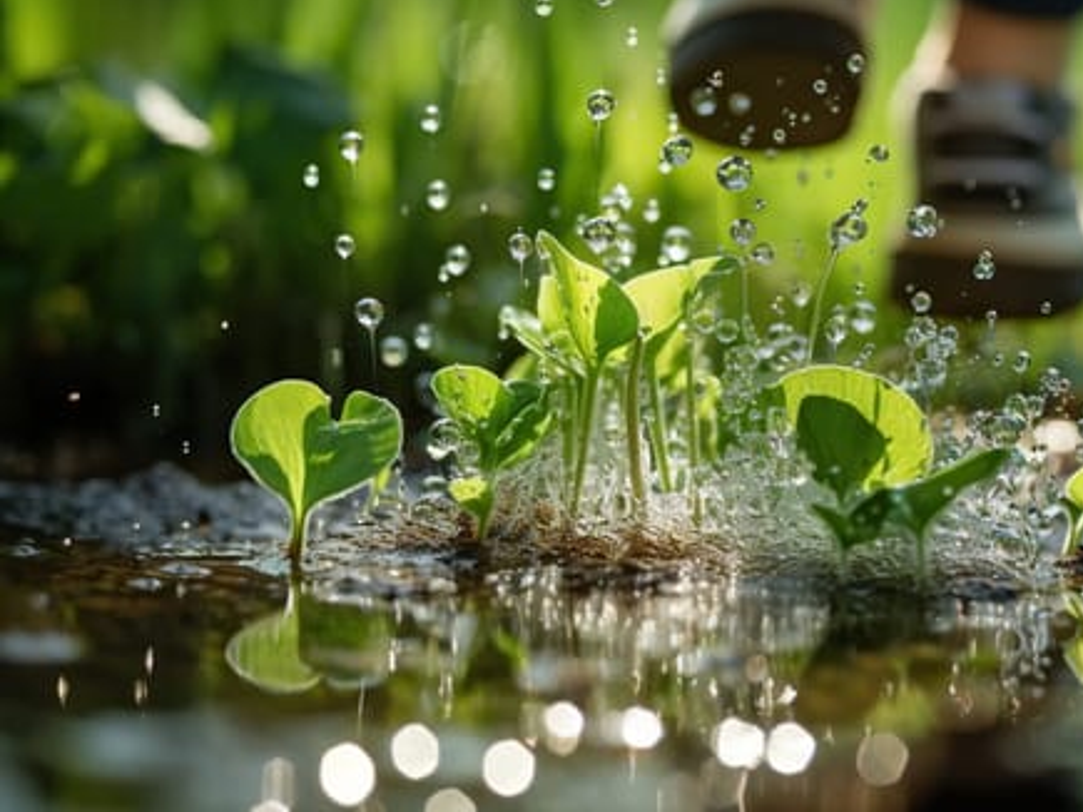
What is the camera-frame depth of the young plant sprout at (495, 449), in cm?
176.6
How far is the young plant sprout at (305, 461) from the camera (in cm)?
175.2
